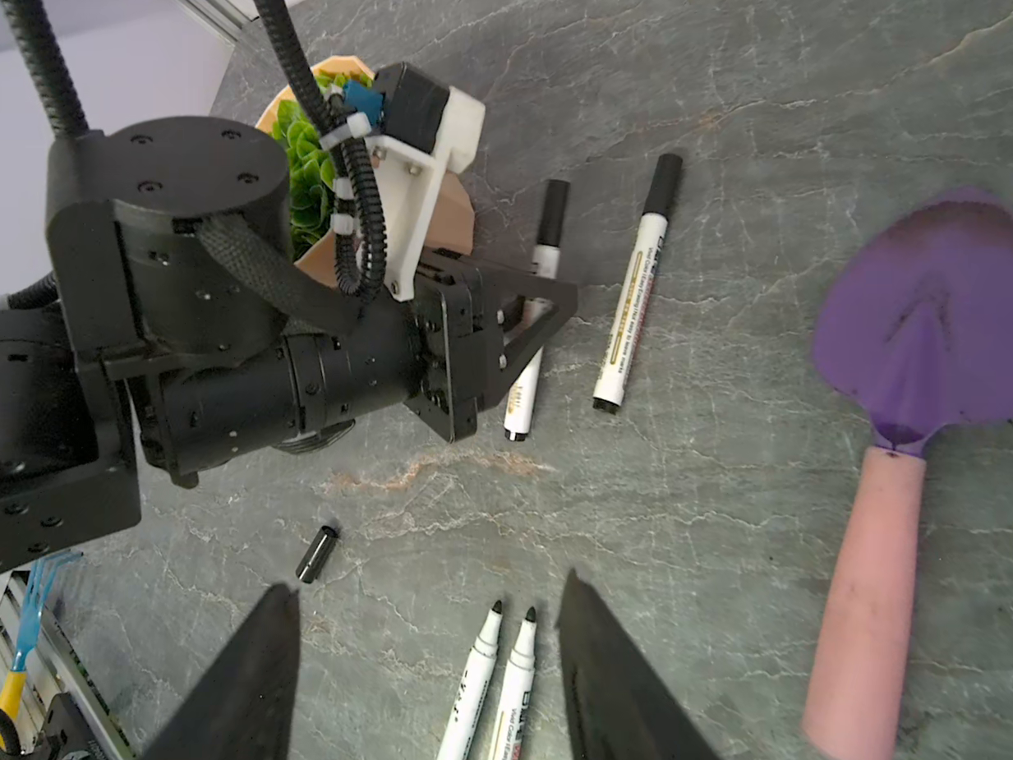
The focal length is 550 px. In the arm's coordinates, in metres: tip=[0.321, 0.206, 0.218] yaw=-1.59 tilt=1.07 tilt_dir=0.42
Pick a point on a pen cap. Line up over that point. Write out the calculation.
Pen cap: at (668, 171)
Going straight down, the gripper lands at: (706, 593)
Gap right in the picture ≈ 0.024 m, ignoring height (the point only appears left of the landing spot because of the viewpoint)
Gap up in the picture ≈ 0.194 m
Picture right, in the arm's axes = (cos(yaw), sin(yaw)) = (cos(-1.59), sin(-1.59)) = (-0.019, -1.000)
Picture up, in the arm's axes = (-sin(yaw), cos(yaw)) = (1.000, -0.019)
Move = gap right · picture right + gap up · picture up = 0.024 · (-0.019, -1.000) + 0.194 · (1.000, -0.019) = (0.194, -0.028) m
New position = tip + move = (0.321, 0.206) + (0.194, -0.028) = (0.515, 0.178) m
Distance to move = √(0.194² + (-0.028)²) = 0.196 m
Lined up already (within 0.02 m)? 0.196 ≥ 0.02, so no
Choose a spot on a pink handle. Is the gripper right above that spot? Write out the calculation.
Pink handle: at (859, 660)
Going straight down, the gripper lands at: (706, 593)
Gap right in the picture ≈ 0.050 m
Gap up in the picture ≈ -0.019 m
Picture right, in the arm's axes = (cos(yaw), sin(yaw)) = (cos(-1.59), sin(-1.59)) = (-0.019, -1.000)
Picture up, in the arm's axes = (-sin(yaw), cos(yaw)) = (1.000, -0.019)
Move = gap right · picture right + gap up · picture up = 0.050 · (-0.019, -1.000) + (-0.019) · (1.000, -0.019) = (-0.020, -0.050) m
New position = tip + move = (0.321, 0.206) + (-0.020, -0.050) = (0.301, 0.156) m
Distance to move = √((-0.020)² + (-0.050)²) = 0.054 m
Lined up (within 0.02 m)? 0.054 ≥ 0.02, so no
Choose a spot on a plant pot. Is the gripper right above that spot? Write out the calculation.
Plant pot: at (448, 232)
Going straight down, the gripper lands at: (706, 593)
Gap right in the picture ≈ -0.104 m
Gap up in the picture ≈ 0.192 m
Picture right, in the arm's axes = (cos(yaw), sin(yaw)) = (cos(-1.59), sin(-1.59)) = (-0.019, -1.000)
Picture up, in the arm's axes = (-sin(yaw), cos(yaw)) = (1.000, -0.019)
Move = gap right · picture right + gap up · picture up = -0.104 · (-0.019, -1.000) + 0.192 · (1.000, -0.019) = (0.194, 0.100) m
New position = tip + move = (0.321, 0.206) + (0.194, 0.100) = (0.515, 0.306) m
Distance to move = √(0.194² + 0.100²) = 0.218 m
Lined up (within 0.02 m)? 0.218 ≥ 0.02, so no
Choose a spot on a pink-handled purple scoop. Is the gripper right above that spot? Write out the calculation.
Pink-handled purple scoop: at (941, 332)
Going straight down, the gripper lands at: (706, 593)
Gap right in the picture ≈ 0.102 m
Gap up in the picture ≈ 0.080 m
Picture right, in the arm's axes = (cos(yaw), sin(yaw)) = (cos(-1.59), sin(-1.59)) = (-0.019, -1.000)
Picture up, in the arm's axes = (-sin(yaw), cos(yaw)) = (1.000, -0.019)
Move = gap right · picture right + gap up · picture up = 0.102 · (-0.019, -1.000) + 0.080 · (1.000, -0.019) = (0.078, -0.104) m
New position = tip + move = (0.321, 0.206) + (0.078, -0.104) = (0.399, 0.102) m
Distance to move = √(0.078² + (-0.104)²) = 0.130 m
Lined up (within 0.02 m)? 0.130 ≥ 0.02, so no
